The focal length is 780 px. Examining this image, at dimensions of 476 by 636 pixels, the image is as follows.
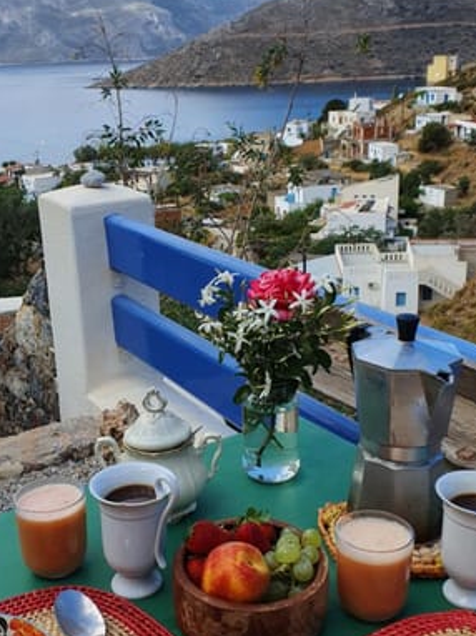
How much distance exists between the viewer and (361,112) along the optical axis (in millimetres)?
35941

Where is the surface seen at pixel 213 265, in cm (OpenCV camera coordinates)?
(-6, -12, 184)

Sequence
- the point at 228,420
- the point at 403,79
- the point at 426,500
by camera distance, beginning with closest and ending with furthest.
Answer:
the point at 426,500, the point at 228,420, the point at 403,79

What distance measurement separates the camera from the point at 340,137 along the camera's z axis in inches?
1402

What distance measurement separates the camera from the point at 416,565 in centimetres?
103

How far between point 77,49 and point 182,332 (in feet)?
7.87

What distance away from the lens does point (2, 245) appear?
350 inches

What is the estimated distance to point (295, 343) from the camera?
1.17 m

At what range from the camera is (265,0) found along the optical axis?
622 cm

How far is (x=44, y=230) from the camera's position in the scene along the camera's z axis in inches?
102

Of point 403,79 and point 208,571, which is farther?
point 403,79

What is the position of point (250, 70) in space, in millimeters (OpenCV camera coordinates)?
(59, -1177, 3728)

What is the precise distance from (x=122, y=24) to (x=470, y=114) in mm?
39957

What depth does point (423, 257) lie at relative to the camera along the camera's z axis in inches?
1003

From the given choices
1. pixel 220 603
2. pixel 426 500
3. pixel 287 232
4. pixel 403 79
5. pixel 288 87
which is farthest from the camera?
pixel 403 79

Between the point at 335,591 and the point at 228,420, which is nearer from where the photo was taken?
the point at 335,591

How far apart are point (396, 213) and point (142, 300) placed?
2900 cm

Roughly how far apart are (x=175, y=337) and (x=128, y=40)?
2.42 m

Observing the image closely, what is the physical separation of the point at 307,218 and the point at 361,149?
36466 mm

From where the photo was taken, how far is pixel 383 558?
36.6 inches

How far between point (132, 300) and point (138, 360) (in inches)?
9.9

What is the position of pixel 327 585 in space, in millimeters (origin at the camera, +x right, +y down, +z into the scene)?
(105, 315, 916)

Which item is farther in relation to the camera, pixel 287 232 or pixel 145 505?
pixel 287 232
